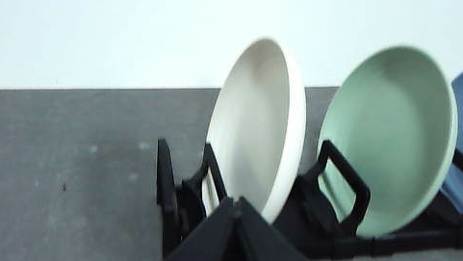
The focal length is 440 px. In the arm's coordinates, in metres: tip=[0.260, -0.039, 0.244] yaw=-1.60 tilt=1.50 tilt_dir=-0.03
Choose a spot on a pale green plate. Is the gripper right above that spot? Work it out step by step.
Pale green plate: at (391, 121)
Going straight down, the gripper lands: below the picture
Gap right in the picture ≈ 0.177 m
Gap up in the picture ≈ 0.327 m
Picture right, in the arm's axes = (cos(yaw), sin(yaw)) = (cos(-1.60), sin(-1.60)) = (-0.029, -1.000)
Picture up, in the arm's axes = (-sin(yaw), cos(yaw)) = (1.000, -0.029)
Move = gap right × picture right + gap up × picture up = 0.177 × (-0.029, -1.000) + 0.327 × (1.000, -0.029) = (0.322, -0.186) m
Goal = tip + move = (0.260, -0.039) + (0.322, -0.186) = (0.582, -0.225) m
Length of the move = √(0.322² + (-0.186)²) = 0.372 m
Lined up (within 0.02 m)? 0.372 ≥ 0.02, so no
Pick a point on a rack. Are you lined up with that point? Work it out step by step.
Rack: at (307, 221)
Going straight down, the gripper lands: below the picture
Gap right in the picture ≈ 0.098 m
Gap up in the picture ≈ 0.286 m
Picture right, in the arm's axes = (cos(yaw), sin(yaw)) = (cos(-1.60), sin(-1.60)) = (-0.029, -1.000)
Picture up, in the arm's axes = (-sin(yaw), cos(yaw)) = (1.000, -0.029)
Move = gap right × picture right + gap up × picture up = 0.098 × (-0.029, -1.000) + 0.286 × (1.000, -0.029) = (0.283, -0.106) m
Goal = tip + move = (0.260, -0.039) + (0.283, -0.106) = (0.543, -0.145) m
Length of the move = √(0.283² + (-0.106)²) = 0.302 m
Lined up (within 0.02 m)? 0.302 ≥ 0.02, so no
